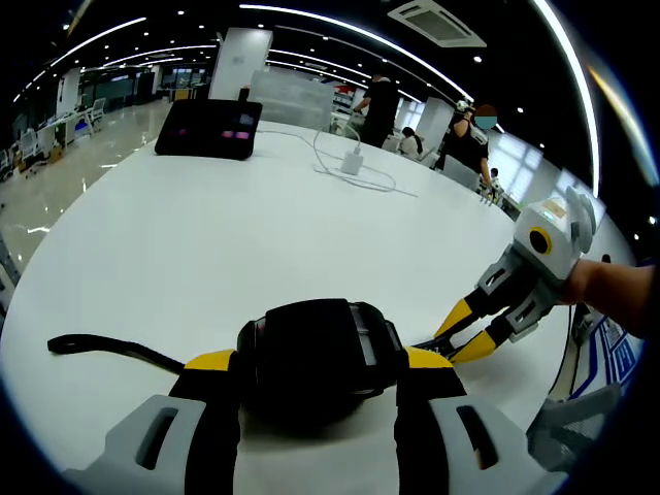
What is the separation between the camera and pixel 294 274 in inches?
8.45

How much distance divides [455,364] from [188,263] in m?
0.288

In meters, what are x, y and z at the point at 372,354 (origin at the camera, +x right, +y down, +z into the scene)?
(0.020, 0.043, 0.082)

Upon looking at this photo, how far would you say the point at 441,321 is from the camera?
220mm

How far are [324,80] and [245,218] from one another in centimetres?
682.2

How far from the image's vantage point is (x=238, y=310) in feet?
0.540

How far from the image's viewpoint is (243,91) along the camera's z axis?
318.2cm

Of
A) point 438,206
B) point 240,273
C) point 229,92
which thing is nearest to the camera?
point 240,273

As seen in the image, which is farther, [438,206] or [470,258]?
[438,206]

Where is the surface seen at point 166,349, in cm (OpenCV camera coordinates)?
(-11.5, 7.2, 11.6)

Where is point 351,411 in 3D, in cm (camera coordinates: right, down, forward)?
(1.9, 11.6, 12.5)

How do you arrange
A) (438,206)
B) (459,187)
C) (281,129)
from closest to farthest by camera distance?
(438,206), (281,129), (459,187)

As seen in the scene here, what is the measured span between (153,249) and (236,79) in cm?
456.1

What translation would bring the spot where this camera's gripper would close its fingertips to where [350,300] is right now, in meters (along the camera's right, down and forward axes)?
(0.021, -0.010, 0.094)

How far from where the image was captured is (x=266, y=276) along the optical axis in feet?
0.662

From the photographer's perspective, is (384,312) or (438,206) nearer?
(384,312)

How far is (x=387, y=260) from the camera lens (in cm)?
27.9

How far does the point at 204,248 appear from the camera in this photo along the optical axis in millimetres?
203

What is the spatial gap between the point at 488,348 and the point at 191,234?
0.322 m

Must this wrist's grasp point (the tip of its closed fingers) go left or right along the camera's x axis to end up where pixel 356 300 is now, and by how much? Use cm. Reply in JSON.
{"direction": "right", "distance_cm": 2.7}

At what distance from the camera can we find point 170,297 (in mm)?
149

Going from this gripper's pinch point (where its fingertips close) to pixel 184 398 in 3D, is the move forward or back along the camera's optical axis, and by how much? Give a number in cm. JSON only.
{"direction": "back", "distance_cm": 6.0}

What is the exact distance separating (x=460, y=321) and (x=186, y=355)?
24.0cm

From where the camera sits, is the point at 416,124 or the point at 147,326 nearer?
the point at 147,326

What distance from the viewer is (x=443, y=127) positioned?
15.368ft

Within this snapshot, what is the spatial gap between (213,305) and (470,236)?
57.8 centimetres

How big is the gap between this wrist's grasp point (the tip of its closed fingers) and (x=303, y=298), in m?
0.084
